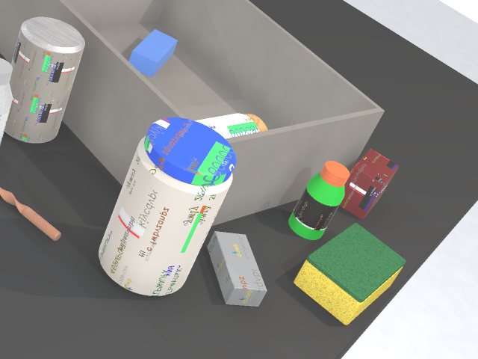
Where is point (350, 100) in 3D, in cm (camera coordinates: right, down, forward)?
(13.8, -9.8, 101.9)

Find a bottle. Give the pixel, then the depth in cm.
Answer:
(320,201), 90.8 cm

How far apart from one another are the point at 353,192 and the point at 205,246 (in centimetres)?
23.4

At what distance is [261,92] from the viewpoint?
1.116 m

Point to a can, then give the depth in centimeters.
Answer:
[42,78], 83.3 centimeters

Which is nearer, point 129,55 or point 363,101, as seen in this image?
point 363,101

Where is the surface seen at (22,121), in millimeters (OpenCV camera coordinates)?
(-228, -61, 862)

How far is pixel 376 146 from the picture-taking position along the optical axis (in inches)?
46.71

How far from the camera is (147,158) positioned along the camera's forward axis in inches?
27.60

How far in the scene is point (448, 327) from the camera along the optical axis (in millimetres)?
2540

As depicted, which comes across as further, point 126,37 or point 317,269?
point 126,37

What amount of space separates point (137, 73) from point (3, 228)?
0.206 meters

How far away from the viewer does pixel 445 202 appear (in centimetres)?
113.1

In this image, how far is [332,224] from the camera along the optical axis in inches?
38.66

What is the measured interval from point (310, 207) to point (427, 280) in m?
1.892

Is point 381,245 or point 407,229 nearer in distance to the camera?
point 381,245

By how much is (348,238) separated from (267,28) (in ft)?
1.115

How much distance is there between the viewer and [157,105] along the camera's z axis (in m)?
0.824

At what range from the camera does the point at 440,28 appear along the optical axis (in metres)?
4.846
